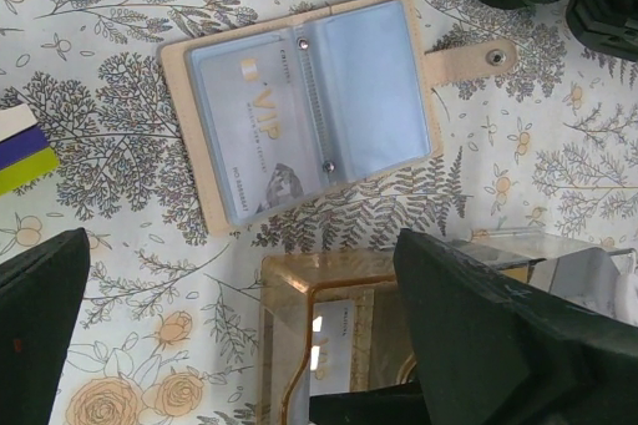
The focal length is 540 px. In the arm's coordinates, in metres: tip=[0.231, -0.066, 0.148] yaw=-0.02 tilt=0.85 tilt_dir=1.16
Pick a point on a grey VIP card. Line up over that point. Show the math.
Grey VIP card: at (248, 76)
Spot straight below the gripper: (141, 186)
Offset right in the picture ≈ 0.054 m
Offset up in the picture ≈ 0.056 m
Picture right, in the arm's axes = (cos(yaw), sin(yaw)) = (cos(-0.02), sin(-0.02)) = (1.000, -0.020)
Picture up, in the arm's axes = (-sin(yaw), cos(yaw)) = (0.020, 1.000)
Move = offset right × picture right + offset up × picture up = 0.054 × (1.000, -0.020) + 0.056 × (0.020, 1.000) = (0.055, 0.055) m
New position = tip + move = (0.231, -0.066) + (0.055, 0.055) = (0.286, -0.011) m
Distance to move = √(0.055² + 0.055²) = 0.078 m
Already lined up (within 0.02 m)? 0.078 ≥ 0.02, so no
